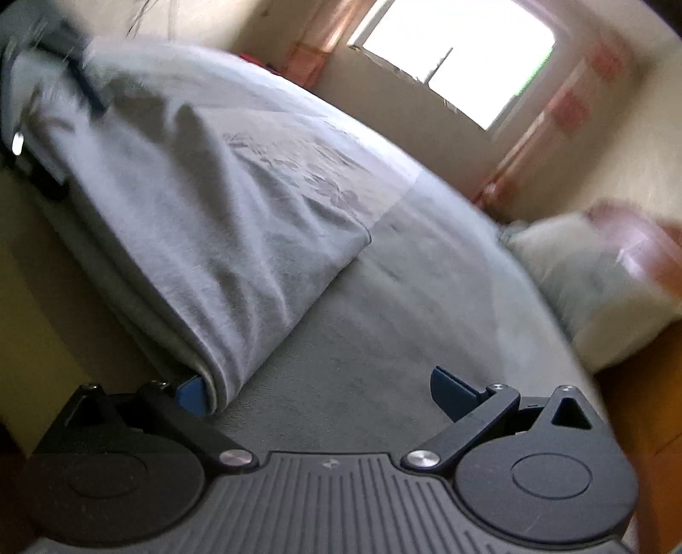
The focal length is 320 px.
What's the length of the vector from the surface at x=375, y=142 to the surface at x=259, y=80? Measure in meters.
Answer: Approx. 0.458 m
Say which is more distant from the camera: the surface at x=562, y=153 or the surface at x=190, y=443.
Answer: The surface at x=562, y=153
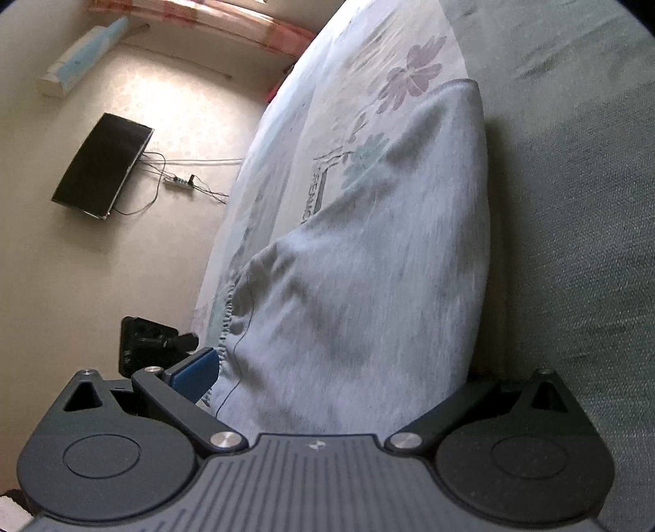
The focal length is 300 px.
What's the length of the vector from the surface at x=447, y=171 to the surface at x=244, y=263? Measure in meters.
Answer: Approx. 0.477 m
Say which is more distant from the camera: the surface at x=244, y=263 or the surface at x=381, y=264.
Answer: The surface at x=244, y=263
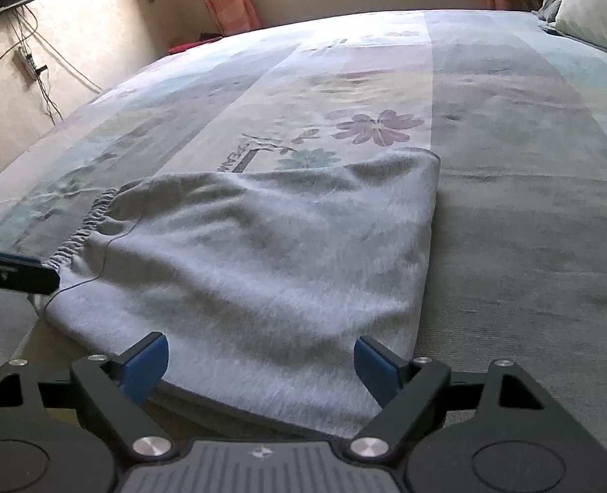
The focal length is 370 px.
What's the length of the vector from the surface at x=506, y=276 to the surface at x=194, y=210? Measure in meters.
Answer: Approx. 0.252 m
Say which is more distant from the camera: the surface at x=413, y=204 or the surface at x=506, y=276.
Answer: The surface at x=413, y=204
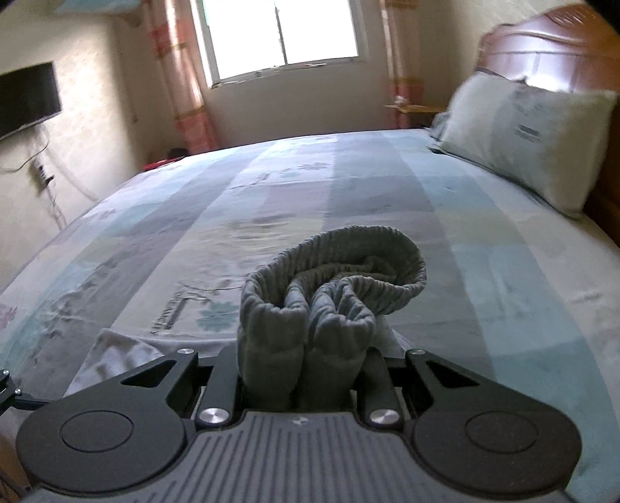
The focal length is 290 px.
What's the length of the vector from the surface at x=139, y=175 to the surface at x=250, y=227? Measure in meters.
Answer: Approx. 1.283 m
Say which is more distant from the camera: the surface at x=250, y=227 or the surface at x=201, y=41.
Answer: The surface at x=201, y=41
